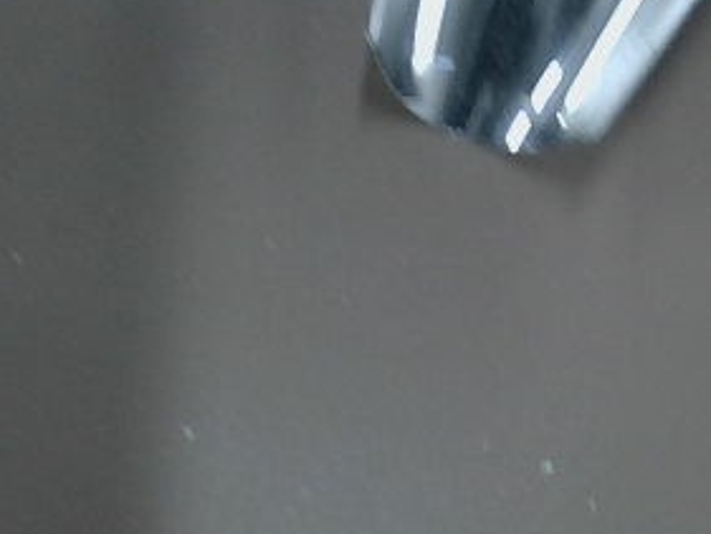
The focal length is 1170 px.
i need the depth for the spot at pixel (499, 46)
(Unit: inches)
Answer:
12.1 inches or so.
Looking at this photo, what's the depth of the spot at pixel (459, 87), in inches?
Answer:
About 12.3 inches.
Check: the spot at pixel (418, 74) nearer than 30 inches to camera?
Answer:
yes
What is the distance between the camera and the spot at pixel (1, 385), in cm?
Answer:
The spot at pixel (1, 385) sits about 32.4 centimeters away.
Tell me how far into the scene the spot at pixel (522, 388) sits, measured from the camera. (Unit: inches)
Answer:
Estimated at 12.8 inches.
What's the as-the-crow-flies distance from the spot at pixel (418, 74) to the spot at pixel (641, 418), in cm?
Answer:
Somewhere around 11.5 centimeters.
